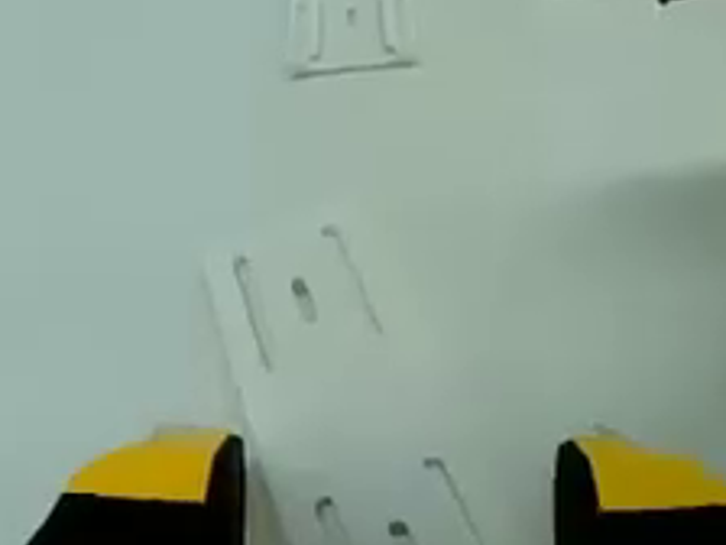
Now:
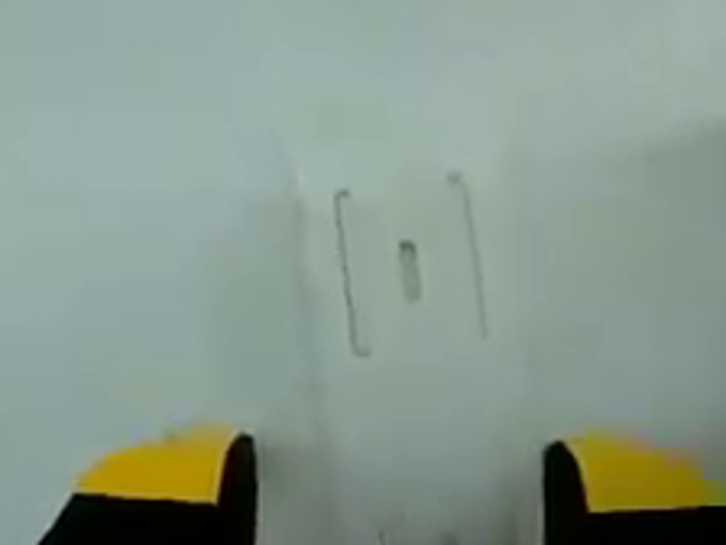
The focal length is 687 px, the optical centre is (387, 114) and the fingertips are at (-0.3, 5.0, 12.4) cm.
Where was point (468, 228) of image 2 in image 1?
[348, 268]
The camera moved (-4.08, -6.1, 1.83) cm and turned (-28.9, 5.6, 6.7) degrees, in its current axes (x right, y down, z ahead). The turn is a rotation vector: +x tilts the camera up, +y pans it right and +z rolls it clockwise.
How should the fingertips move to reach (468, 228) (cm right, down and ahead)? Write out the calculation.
Match in image 1: (348, 268)
Lens distortion: small
Without the rotation = (348, 268) rotated by (28.9, -5.6, -6.7) degrees = (275, -78)
Shift in y = -78 − 228 = -306 px
Pixels from centre = -78 − 114 = -192 px
Depth = (focal length × move down − pixels from centre × move ahead) / shift = (687 × (-6.1) − (-192) × 1.83) / (-306) = (-4190.7 − (-351.36)) / (-306) = -3839.34 / (-306) = 12.5 cm
Right of the camera = (x − centre x) × depth / focal length = (468 − 387) × 12.5 / 687 = 1.5 cm
Down from the camera = (y − centre y) × depth / focal length = (228 − 114) × 12.5 / 687 = 2.1 cm
Offset = (right, down, depth) − fingertips = (1.5, 2.1, 12.5) − (-0.3, 5.0, 12.4) = (1.8, -2.9, 0.1) cm
Is that point where the fingertips would close? no
